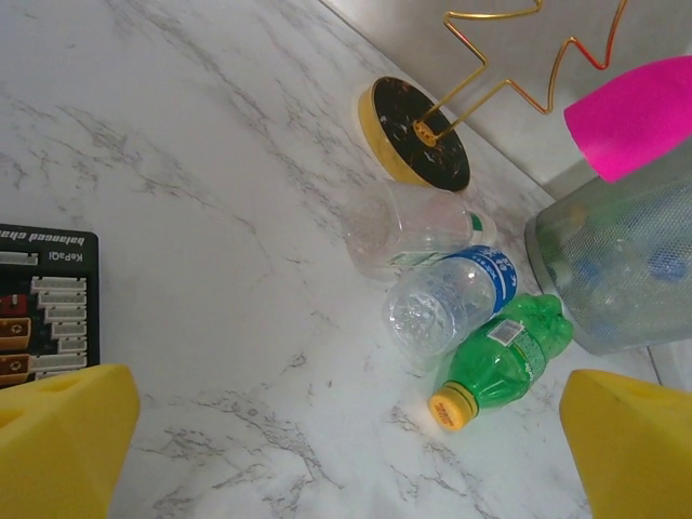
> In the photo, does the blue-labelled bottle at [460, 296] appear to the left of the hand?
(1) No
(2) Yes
1
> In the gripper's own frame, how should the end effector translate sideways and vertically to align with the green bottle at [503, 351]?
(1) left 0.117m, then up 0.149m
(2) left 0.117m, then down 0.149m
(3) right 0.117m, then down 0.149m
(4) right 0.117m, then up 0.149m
3
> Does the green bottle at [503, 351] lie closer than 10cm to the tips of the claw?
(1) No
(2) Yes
1
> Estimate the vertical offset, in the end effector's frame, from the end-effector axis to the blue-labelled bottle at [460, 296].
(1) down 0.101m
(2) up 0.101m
1
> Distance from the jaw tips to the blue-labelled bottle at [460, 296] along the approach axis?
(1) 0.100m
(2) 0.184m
2
